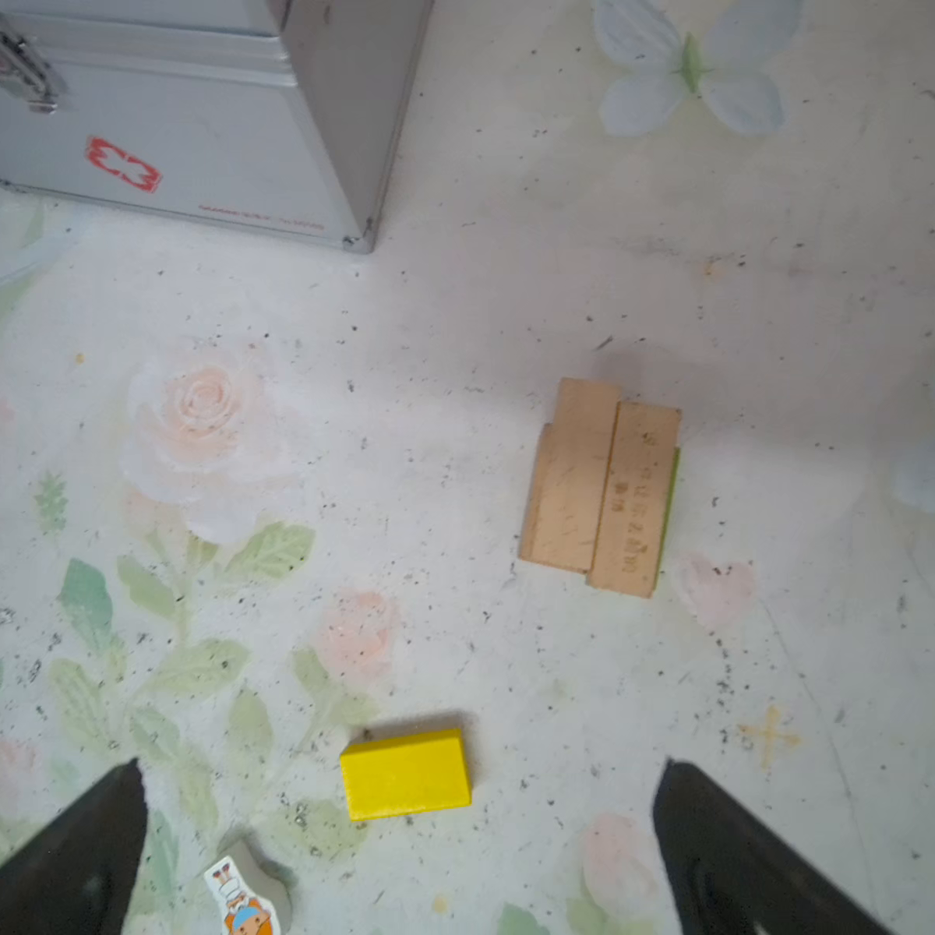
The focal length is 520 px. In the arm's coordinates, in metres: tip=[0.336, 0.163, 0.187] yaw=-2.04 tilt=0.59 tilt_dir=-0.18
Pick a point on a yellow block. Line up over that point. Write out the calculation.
Yellow block: at (403, 774)
Going straight down, the gripper lands at: (462, 632)
Gap right in the image ≈ -0.028 m
Gap up in the image ≈ -0.060 m
Image right, in the arm's axes = (cos(yaw), sin(yaw)) = (cos(-2.04), sin(-2.04)) = (-0.452, -0.892)
Image up, in the arm's axes = (-sin(yaw), cos(yaw)) = (0.892, -0.452)
Move = gap right × image right + gap up × image up = -0.028 × (-0.452, -0.892) + (-0.060) × (0.892, -0.452) = (-0.041, 0.052) m
New position = tip + move = (0.336, 0.163) + (-0.041, 0.052) = (0.295, 0.215) m
Length of the move = √((-0.041)² + 0.052²) = 0.066 m
Lined up before the move (within 0.02 m)? 0.066 ≥ 0.02, so no
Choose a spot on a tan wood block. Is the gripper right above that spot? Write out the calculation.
Tan wood block: at (642, 465)
Going straight down, the gripper lands at: (462, 632)
Gap right in the image ≈ 0.079 m
Gap up in the image ≈ 0.072 m
Image right, in the arm's axes = (cos(yaw), sin(yaw)) = (cos(-2.04), sin(-2.04)) = (-0.452, -0.892)
Image up, in the arm's axes = (-sin(yaw), cos(yaw)) = (0.892, -0.452)
Move = gap right × image right + gap up × image up = 0.079 × (-0.452, -0.892) + 0.072 × (0.892, -0.452) = (0.029, -0.103) m
New position = tip + move = (0.336, 0.163) + (0.029, -0.103) = (0.365, 0.060) m
Length of the move = √(0.029² + (-0.103)²) = 0.107 m
Lined up (within 0.02 m)? 0.107 ≥ 0.02, so no
